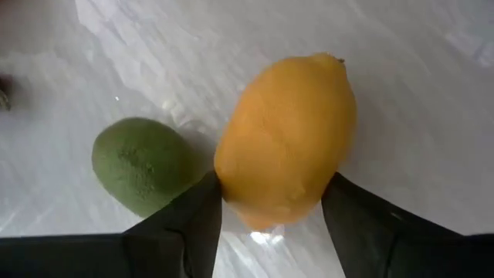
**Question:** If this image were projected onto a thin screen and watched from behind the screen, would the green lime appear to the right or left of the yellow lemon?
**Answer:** right

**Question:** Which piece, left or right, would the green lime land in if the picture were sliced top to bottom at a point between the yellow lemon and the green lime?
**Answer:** left

